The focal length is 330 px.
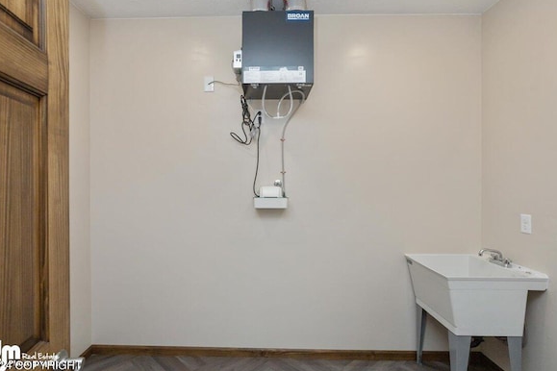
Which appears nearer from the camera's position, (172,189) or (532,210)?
(532,210)

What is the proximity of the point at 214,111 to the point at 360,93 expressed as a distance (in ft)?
3.67

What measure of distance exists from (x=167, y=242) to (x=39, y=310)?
5.89ft

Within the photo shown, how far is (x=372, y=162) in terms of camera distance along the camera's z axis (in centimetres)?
247

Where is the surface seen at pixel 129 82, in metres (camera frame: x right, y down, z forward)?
(-1.14, -0.80, 2.52)

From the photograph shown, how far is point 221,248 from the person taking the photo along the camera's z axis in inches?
99.9

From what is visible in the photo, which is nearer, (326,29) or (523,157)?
(523,157)

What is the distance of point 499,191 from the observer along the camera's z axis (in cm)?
224

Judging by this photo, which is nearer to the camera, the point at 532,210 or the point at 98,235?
the point at 532,210

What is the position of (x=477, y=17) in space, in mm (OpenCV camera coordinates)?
(1496, -1261, 2411)

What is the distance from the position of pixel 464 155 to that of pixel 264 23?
5.67ft

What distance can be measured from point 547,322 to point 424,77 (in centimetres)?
175

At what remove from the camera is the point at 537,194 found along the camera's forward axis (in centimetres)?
192

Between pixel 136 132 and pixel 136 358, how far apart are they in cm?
171

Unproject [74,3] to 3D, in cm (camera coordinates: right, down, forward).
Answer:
(-144, -129, 232)

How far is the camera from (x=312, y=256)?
2507 mm

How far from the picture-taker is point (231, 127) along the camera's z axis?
2501 mm

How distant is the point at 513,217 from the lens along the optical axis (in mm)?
2119

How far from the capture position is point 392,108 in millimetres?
2452

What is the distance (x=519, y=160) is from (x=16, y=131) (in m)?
2.49

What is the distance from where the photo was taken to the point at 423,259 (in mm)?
2417
